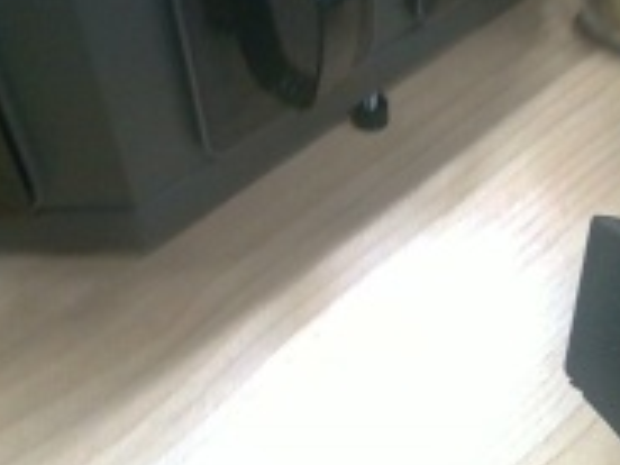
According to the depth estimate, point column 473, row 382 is 8.9 inches from the camera.
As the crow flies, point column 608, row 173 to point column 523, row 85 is 2.1 inches.
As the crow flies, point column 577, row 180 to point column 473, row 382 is 3.7 inches.
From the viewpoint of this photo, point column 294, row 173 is 11.1 inches away.
